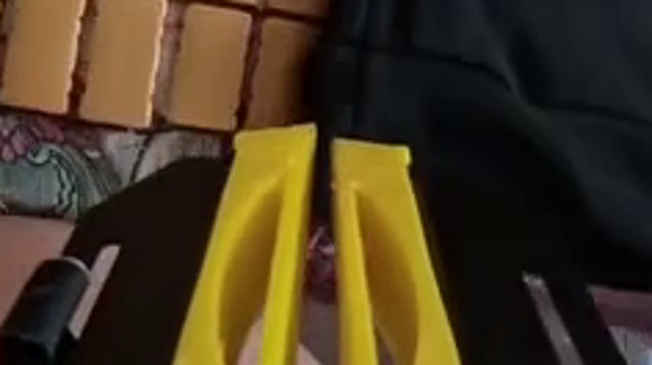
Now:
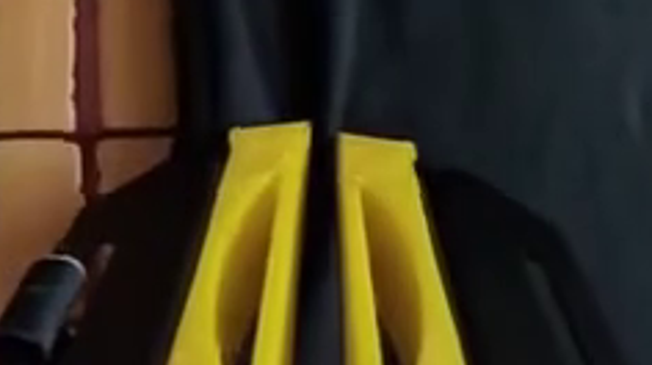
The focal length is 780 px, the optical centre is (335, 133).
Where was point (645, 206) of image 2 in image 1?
out of view
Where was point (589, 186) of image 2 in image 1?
out of view
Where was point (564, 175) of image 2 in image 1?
out of view
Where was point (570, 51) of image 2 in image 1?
out of view
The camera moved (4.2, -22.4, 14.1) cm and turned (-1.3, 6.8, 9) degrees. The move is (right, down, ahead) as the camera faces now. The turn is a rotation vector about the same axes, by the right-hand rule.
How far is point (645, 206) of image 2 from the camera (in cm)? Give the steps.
Same point in image 1: out of view, so can't triangulate
Depth ≈ 24.6 cm
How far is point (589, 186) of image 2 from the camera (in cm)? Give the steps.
Same point in image 1: out of view, so can't triangulate
Depth ≈ 23.9 cm
